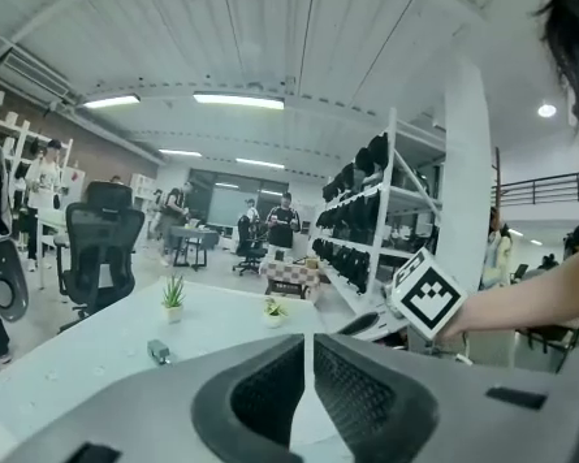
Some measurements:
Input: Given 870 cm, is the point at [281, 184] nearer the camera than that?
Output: Yes
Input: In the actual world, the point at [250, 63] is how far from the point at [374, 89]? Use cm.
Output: Straight line: 154.6 cm.
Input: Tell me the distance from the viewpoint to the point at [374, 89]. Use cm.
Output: Looks like 200.5 cm.
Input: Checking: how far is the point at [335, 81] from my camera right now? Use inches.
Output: The camera is 80.7 in from the point at [335, 81].
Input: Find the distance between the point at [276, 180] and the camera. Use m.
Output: The depth is 4.486 m.
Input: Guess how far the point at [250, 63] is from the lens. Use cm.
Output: Maybe 195.9 cm.
